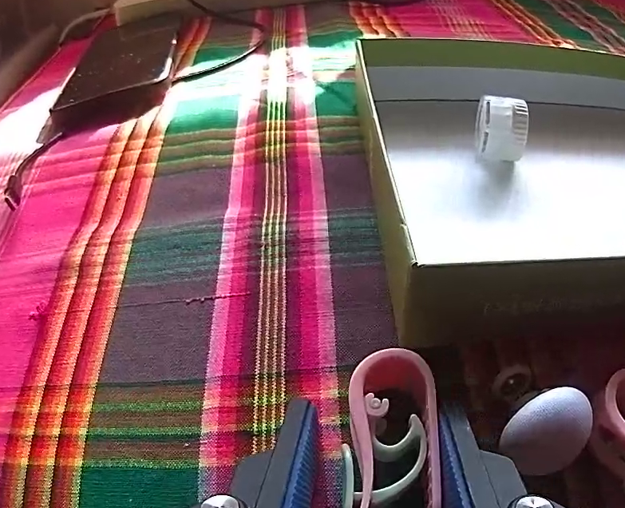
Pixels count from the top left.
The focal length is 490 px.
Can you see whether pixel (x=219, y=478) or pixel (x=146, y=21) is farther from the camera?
pixel (x=146, y=21)
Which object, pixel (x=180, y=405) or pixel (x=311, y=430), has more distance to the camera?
pixel (x=180, y=405)
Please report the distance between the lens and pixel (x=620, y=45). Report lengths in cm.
31.9
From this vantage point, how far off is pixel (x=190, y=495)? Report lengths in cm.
11.5
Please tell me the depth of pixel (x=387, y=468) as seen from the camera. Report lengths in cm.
11.3
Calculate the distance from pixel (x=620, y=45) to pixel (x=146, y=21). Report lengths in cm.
38.5
